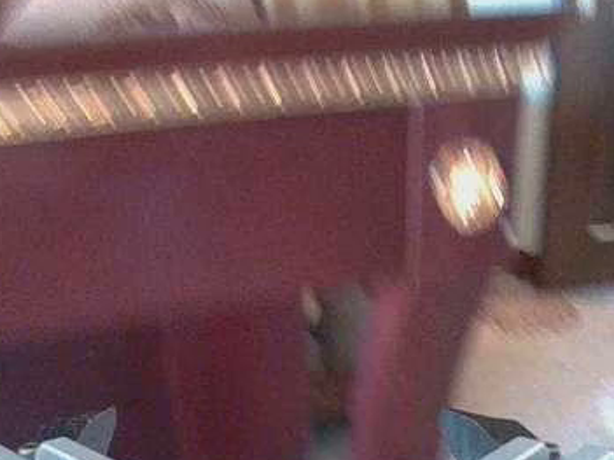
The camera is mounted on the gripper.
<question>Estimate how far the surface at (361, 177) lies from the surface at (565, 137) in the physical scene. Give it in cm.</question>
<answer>156.6 cm</answer>
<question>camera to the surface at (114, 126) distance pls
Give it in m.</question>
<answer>0.401 m</answer>
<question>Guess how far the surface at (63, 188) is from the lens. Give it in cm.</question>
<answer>39.9 cm</answer>
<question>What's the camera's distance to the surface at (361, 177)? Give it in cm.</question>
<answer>46.5 cm</answer>
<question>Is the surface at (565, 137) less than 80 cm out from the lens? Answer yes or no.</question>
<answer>no</answer>
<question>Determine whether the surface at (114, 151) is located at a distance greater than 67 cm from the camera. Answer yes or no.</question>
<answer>no</answer>
